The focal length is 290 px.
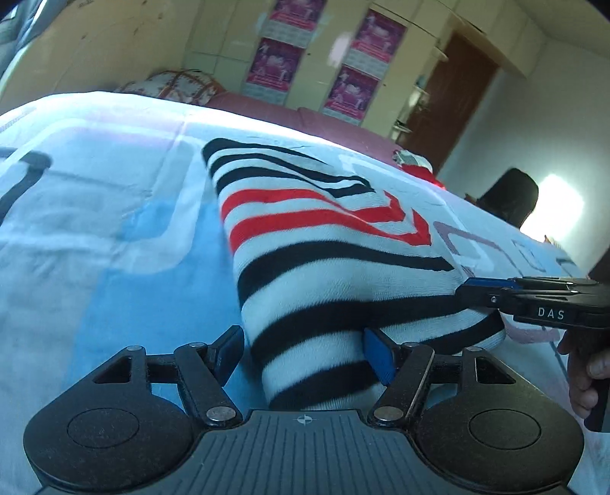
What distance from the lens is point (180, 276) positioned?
7.15 inches

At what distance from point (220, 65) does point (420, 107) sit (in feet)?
7.756

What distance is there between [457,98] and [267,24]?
2.482 meters

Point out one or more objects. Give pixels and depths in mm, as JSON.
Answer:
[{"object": "pink wall posters", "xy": [275, 63], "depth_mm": 2089}]

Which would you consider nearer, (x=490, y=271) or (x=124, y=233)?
(x=124, y=233)

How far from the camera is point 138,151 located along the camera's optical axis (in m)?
0.264

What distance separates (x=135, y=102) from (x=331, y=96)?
2452 mm

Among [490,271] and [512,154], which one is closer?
[490,271]

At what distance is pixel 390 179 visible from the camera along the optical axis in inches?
19.09

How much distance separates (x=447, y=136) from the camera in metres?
3.198

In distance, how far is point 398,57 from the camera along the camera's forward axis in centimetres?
208.5

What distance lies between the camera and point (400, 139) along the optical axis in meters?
3.195

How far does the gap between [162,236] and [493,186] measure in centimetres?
329.9

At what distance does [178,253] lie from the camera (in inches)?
7.67

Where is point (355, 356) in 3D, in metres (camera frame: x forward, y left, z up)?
(0.135, -0.025, -0.046)

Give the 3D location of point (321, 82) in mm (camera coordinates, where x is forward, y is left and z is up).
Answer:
(2267, -157, 1697)

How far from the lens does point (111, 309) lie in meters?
0.140
